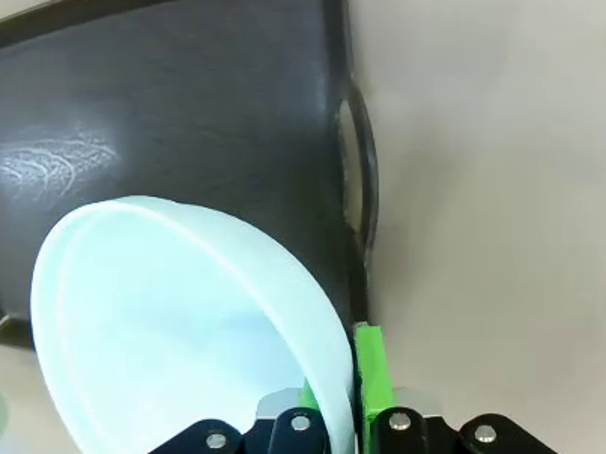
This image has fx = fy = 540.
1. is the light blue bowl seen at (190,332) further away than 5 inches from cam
Yes
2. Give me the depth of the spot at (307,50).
13.3 inches
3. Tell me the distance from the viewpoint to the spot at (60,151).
16.4 inches
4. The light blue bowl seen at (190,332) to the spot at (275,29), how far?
9.2 inches
